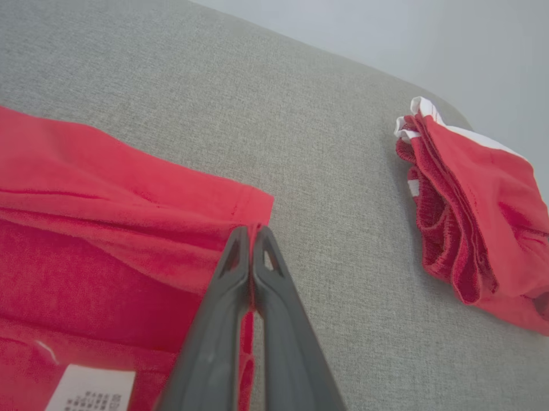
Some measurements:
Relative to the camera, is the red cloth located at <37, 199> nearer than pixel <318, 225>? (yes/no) Yes.
